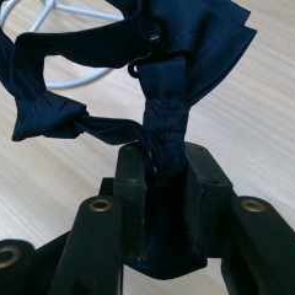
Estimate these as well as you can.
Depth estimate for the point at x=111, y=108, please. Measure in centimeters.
around 22.3 cm
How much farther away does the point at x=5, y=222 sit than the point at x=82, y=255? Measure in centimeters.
around 14.0 cm
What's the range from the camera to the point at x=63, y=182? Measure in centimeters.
around 20.3 cm
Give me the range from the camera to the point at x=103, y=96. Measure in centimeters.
around 22.7 cm
